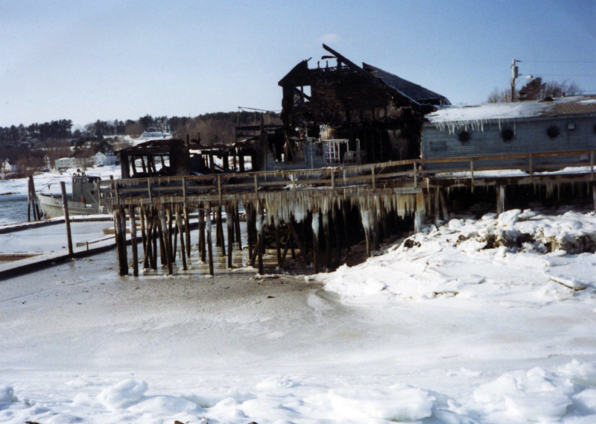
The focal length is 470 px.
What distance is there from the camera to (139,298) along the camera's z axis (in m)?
15.3

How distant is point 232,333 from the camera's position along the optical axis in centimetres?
1105

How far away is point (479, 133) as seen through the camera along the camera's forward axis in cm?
1908

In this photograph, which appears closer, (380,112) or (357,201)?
(357,201)

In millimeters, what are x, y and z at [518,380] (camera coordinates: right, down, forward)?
(2916, 2230, 6238)

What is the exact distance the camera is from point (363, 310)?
11711 millimetres

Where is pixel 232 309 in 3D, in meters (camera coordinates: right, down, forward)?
(-1.85, 2.74, 13.23)

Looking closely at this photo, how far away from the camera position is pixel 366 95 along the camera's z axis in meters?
22.9

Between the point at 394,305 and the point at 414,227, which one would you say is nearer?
the point at 394,305

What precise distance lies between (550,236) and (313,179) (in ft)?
29.6

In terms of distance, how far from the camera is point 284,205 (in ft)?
54.3

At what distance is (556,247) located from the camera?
39.7 ft

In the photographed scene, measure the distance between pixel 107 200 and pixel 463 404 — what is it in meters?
15.8

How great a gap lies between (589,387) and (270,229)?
1736cm

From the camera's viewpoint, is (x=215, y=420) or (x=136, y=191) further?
(x=136, y=191)

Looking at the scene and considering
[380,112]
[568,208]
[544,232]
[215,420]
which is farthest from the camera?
[380,112]

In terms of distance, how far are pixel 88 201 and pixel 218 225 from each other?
34155 mm

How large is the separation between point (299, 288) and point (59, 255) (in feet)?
46.6

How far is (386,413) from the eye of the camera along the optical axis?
543 cm

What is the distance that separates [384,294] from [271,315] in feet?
9.81

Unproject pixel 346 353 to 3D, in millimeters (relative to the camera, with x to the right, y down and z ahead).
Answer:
(942, 2731, 9086)

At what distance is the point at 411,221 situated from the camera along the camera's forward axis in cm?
1814

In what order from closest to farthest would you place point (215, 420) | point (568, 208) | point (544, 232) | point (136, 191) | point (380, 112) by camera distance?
1. point (215, 420)
2. point (544, 232)
3. point (568, 208)
4. point (136, 191)
5. point (380, 112)
